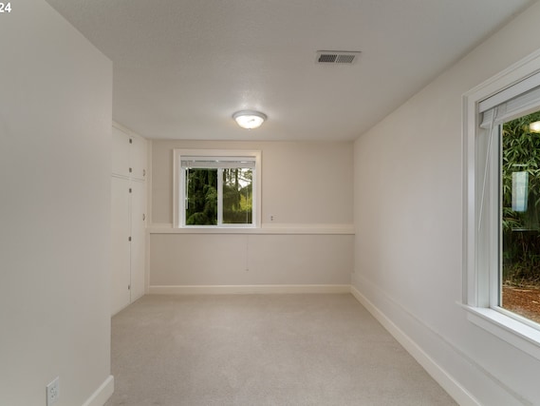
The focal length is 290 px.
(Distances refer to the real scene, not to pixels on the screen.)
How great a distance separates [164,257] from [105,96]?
9.74 feet

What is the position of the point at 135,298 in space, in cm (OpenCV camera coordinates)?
(-191, 135, 413)

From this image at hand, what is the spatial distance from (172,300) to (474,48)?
424 cm

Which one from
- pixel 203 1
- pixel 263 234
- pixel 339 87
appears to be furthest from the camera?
pixel 263 234

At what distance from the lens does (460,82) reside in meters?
2.02

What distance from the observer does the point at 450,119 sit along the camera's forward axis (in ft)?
6.99

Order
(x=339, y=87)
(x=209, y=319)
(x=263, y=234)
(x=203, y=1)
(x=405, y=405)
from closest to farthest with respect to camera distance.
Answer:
(x=203, y=1)
(x=405, y=405)
(x=339, y=87)
(x=209, y=319)
(x=263, y=234)

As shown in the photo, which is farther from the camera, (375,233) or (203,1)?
(375,233)

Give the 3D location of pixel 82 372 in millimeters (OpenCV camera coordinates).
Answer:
(-1132, 1018, 1753)

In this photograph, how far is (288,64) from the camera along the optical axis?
208 centimetres

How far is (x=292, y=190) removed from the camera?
4.60 meters

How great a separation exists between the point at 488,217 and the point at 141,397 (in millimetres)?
2635

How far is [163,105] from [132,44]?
114 cm

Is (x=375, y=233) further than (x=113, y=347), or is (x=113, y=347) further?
(x=375, y=233)

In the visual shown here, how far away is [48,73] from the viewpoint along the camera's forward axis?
4.87ft

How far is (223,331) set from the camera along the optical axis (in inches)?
122

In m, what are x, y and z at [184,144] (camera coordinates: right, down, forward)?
(-1.33, -0.92, 4.54)

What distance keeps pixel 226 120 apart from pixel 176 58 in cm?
146

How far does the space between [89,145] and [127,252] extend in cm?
245

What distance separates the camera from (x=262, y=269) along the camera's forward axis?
452 centimetres

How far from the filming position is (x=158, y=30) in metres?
1.70

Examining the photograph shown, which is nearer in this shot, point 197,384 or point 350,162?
point 197,384

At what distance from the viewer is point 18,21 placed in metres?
1.31
